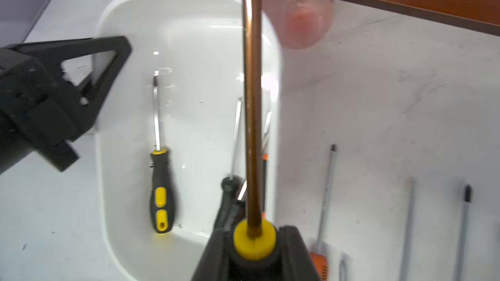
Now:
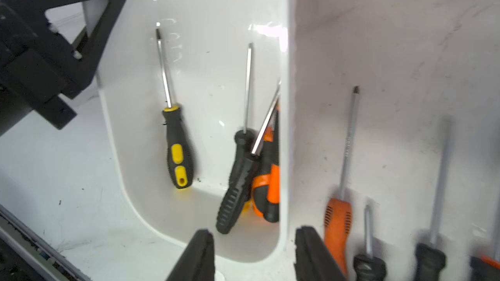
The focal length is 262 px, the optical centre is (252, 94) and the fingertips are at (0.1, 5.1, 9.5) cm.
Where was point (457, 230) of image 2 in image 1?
out of view
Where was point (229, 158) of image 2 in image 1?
[214, 204]
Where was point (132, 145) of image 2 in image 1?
[118, 187]
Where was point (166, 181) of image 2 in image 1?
[146, 225]
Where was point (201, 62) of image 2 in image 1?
[194, 111]
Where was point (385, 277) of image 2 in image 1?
out of view
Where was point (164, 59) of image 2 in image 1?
[158, 105]
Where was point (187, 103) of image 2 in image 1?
[175, 147]
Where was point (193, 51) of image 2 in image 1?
[187, 101]
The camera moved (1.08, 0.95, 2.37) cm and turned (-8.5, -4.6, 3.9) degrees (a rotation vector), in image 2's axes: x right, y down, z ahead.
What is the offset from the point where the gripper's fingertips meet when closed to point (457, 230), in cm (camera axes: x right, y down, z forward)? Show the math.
Same point in image 1: out of view, so can't triangulate
Depth by eye ≈ 20.9 cm
Right of the camera ≈ 16.4 cm
Down from the camera ≈ 10.1 cm
From the fingertips = (right, down, depth) - fingertips = (16.4, 10.1, 20.9) - (0.1, 5.1, 9.5) = (16.3, 5.0, 11.4) cm
Between the fingers? no
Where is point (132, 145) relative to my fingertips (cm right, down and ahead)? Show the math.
Same point in image 1: (118, 187)
Lens distortion: small
With the camera's turn undone = (118, 187) rotated by (8.5, 4.6, -3.9) degrees = (153, 150)
Disparity in x = 153 - 132 = 21 px
Pixels from centre = 153 - 252 = -99 px
Depth = (focal length × move right - pixels from centre × move ahead) / disparity = (262 × 1.08 - (-99) × 2.37) / 21 = (282.96 - (-234.63)) / 21 = 517.59 / 21 = 24.6 cm
Right of the camera ≈ -11.4 cm
Down from the camera ≈ 4.5 cm
From the fingertips = (right, down, depth) - fingertips = (-11.4, 4.5, 24.6) - (0.1, 5.1, 9.5) = (-11.5, -0.6, 15.1) cm
Between the fingers? no
